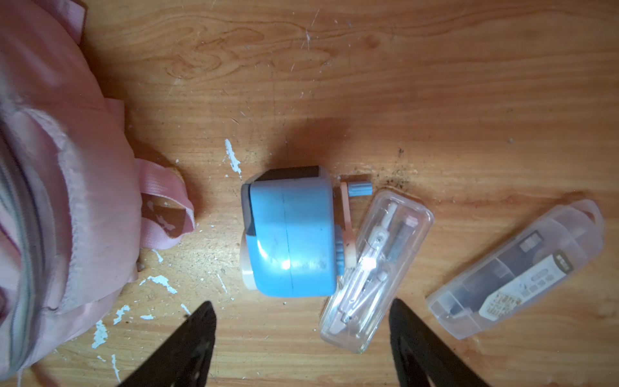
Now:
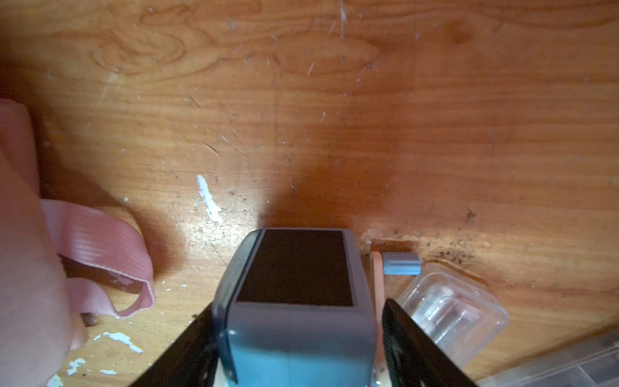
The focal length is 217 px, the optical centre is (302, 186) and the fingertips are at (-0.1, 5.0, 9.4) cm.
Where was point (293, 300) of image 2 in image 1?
[285, 177]
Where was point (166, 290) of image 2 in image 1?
[199, 231]
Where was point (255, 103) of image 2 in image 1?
[261, 90]
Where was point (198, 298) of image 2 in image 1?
[222, 236]
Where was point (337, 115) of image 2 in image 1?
[310, 93]
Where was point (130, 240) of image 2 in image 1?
[179, 186]
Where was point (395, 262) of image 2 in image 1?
[355, 185]
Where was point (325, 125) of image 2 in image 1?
[303, 100]
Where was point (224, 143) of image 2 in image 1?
[242, 116]
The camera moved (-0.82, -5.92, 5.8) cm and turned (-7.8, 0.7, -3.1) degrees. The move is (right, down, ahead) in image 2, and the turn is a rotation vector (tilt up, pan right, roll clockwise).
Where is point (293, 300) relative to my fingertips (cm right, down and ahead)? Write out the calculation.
In image 1: (285, 177)
Lens distortion: small
With the camera's turn undone = (285, 177) rotated by (7.8, -0.7, 3.1) degrees = (283, 146)
Parallax in y = 146 - 300 = -154 px
Pixels from centre = 146 - 186 = -40 px
Depth = (focal length * move down - pixels from centre * move ahead) / parallax = (217 * (-5.92) - (-40) * 5.8) / (-154) = (-1284.64 - (-232)) / (-154) = -1052.64 / (-154) = 6.8 cm
Right of the camera: about -0.3 cm
Down from the camera: about 3.3 cm
Offset = (right, down, depth) - fingertips = (-0.3, 3.3, 6.8) - (-0.1, 5.0, 9.4) = (-0.2, -1.7, -2.6) cm
Is that point where the fingertips would close? no
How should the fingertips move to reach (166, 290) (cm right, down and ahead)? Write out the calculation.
In image 1: (199, 231)
Lens distortion: small
With the camera's turn undone = (199, 231) rotated by (7.8, -0.7, 3.1) degrees = (196, 195)
Parallax in y = 195 - 290 = -95 px
Pixels from centre = 195 - 186 = 9 px
Depth = (focal length * move down - pixels from centre * move ahead) / parallax = (217 * (-5.92) - 9 * 5.8) / (-95) = (-1284.64 - 52.2) / (-95) = -1336.84 / (-95) = 14.1 cm
Right of the camera: about -8.9 cm
Down from the camera: about 6.3 cm
Offset = (right, down, depth) - fingertips = (-8.9, 6.3, 14.1) - (-0.1, 5.0, 9.4) = (-8.8, 1.3, 4.7) cm
Is that point where the fingertips would close? no
